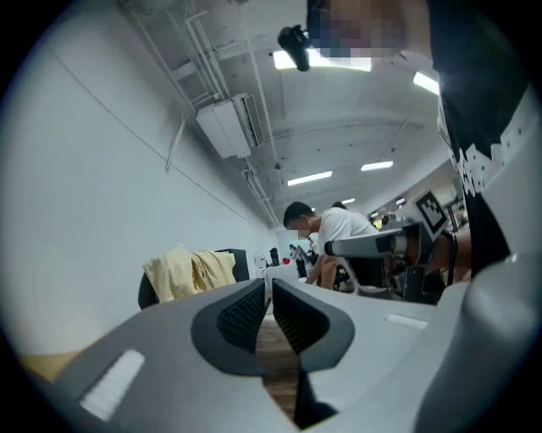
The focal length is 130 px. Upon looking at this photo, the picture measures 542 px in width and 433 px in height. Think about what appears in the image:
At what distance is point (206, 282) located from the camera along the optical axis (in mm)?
284

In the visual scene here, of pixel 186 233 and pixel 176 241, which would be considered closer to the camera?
pixel 176 241

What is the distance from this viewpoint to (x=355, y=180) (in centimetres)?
510.0

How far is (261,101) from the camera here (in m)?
1.68

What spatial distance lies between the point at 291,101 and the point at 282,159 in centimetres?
171.2

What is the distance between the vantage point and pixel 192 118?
145.1 centimetres

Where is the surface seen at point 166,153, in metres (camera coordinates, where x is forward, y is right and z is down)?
(1.003, -1.043, -0.629)

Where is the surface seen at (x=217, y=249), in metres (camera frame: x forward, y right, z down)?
(1.670, -0.737, 0.456)

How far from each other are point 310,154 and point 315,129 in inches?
43.23

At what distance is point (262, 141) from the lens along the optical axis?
2.03 m

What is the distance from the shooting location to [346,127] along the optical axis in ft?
7.24

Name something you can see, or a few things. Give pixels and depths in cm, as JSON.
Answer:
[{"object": "garment", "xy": [190, 272], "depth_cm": 25.6}]

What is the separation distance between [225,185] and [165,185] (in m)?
1.46

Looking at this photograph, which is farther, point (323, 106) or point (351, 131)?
point (351, 131)

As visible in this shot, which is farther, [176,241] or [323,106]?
[323,106]

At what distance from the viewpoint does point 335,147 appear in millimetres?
3193

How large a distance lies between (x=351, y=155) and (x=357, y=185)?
8.256 ft

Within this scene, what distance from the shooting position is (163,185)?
0.96 meters
